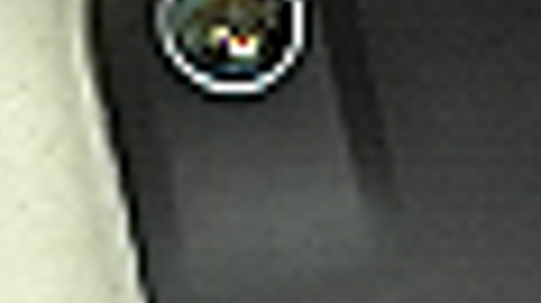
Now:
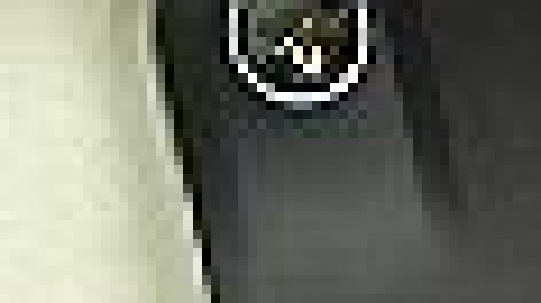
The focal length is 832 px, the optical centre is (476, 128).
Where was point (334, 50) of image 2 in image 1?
[266, 41]
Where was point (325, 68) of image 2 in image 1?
[259, 59]
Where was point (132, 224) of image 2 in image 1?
[86, 216]
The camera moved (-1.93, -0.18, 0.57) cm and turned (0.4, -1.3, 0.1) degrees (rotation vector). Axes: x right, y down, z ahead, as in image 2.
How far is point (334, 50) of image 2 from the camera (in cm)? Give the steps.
Same point in image 1: (266, 41)
Lens distortion: small
Without the rotation = (266, 41) rotated by (-0.4, 1.3, -0.1) degrees = (286, 48)
Parallax in x = 286 - 334 = -48 px
Pixels from centre = 286 - 476 = -190 px
Depth = (focal length * move right - pixels from centre * move ahead) / parallax = (832 * (-1.93) - (-190) * 0.57) / (-48) = (-1605.76 - (-108.3)) / (-48) = -1497.46 / (-48) = 31.2 cm
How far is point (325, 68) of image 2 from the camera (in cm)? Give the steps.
Same point in image 1: (259, 59)
Lens distortion: small
Without the rotation = (259, 59) rotated by (-0.4, 1.3, -0.1) degrees = (279, 66)
Parallax in x = 279 - 325 = -46 px
Pixels from centre = 279 - 476 = -197 px
Depth = (focal length * move right - pixels from centre * move ahead) / parallax = (832 * (-1.93) - (-197) * 0.57) / (-46) = (-1605.76 - (-112.29)) / (-46) = -1493.47 / (-46) = 32.5 cm
